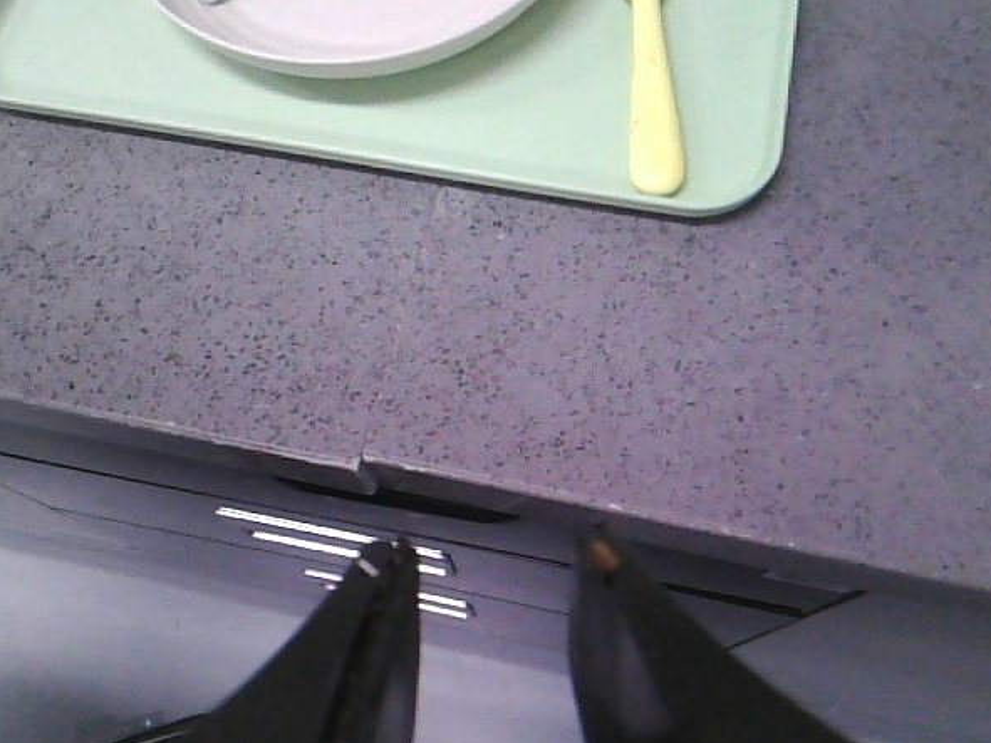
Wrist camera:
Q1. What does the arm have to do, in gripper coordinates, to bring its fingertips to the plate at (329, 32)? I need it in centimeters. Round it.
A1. Left 7 cm; up 8 cm; forward 32 cm

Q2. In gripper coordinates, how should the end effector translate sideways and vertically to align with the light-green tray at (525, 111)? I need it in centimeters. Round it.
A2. Right 2 cm; up 5 cm

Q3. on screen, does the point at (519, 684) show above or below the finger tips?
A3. Below

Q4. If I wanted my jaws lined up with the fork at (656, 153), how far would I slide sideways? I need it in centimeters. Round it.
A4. Right 7 cm

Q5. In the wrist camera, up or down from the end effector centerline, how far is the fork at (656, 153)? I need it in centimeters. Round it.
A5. Up 3 cm

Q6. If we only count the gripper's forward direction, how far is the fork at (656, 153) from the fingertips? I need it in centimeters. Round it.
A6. 26 cm

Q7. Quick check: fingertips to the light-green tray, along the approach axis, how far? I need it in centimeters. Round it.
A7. 29 cm

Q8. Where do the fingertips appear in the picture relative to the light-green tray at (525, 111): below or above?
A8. Below

